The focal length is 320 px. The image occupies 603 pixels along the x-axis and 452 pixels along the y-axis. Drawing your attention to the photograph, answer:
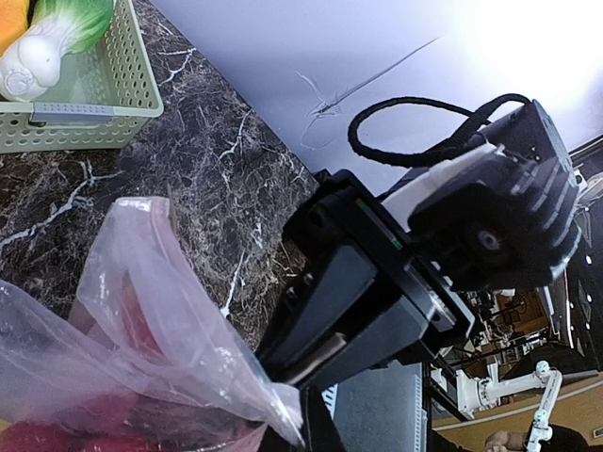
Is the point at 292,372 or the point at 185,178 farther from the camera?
the point at 185,178

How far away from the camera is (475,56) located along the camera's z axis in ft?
1.728

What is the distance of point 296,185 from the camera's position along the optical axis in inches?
25.21

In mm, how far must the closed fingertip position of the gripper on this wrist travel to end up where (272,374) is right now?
20

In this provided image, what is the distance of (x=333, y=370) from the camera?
11.2 centimetres

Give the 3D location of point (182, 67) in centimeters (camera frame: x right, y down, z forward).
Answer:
(-19.6, -28.2, 50.1)

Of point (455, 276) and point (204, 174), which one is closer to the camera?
point (455, 276)

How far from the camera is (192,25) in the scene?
0.582 m

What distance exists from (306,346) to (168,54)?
554mm

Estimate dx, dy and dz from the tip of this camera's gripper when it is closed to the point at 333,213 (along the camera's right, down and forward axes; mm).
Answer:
(14, -60, 39)

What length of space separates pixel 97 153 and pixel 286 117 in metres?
0.468

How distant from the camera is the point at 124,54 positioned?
33.4cm

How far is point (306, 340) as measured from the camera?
0.377 ft

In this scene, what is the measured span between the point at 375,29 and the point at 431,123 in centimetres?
24.3

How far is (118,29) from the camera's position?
337 millimetres

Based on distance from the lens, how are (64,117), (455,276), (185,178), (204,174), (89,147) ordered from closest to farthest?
1. (455,276)
2. (64,117)
3. (89,147)
4. (185,178)
5. (204,174)

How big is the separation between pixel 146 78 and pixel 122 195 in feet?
0.444

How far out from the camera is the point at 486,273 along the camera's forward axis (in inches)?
3.26

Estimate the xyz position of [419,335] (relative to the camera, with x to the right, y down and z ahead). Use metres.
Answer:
(0.052, 0.044, 0.121)

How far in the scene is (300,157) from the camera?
0.769m

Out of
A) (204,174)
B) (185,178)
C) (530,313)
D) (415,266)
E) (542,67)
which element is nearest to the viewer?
(415,266)

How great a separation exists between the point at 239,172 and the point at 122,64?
9.87 inches

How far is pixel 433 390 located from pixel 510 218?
883 mm

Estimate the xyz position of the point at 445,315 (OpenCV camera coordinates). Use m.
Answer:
(0.070, 0.041, 0.135)

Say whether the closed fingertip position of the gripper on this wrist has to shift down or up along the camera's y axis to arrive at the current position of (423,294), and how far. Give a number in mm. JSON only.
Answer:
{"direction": "up", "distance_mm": 25}

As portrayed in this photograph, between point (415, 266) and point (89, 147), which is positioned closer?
point (415, 266)

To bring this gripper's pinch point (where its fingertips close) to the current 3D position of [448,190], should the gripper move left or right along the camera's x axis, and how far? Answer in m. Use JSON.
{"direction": "right", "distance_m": 0.037}
